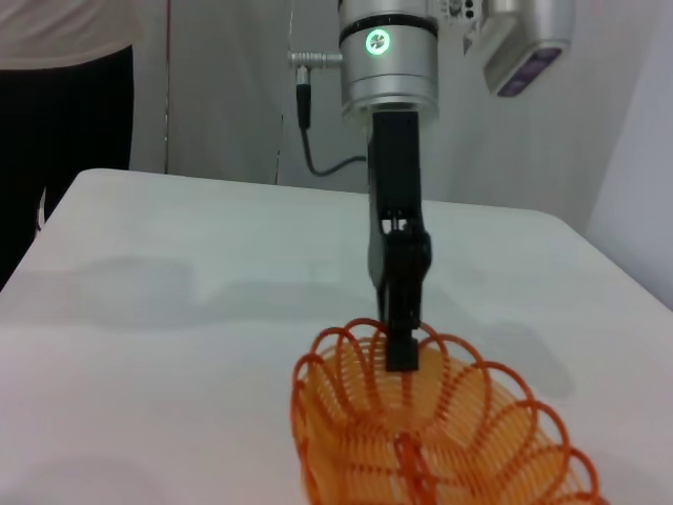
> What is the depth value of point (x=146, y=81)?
52.7 inches
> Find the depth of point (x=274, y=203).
27.5 inches
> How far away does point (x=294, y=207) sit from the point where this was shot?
27.5 inches
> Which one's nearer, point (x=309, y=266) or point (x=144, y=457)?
point (x=144, y=457)
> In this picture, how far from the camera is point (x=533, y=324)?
21.8 inches
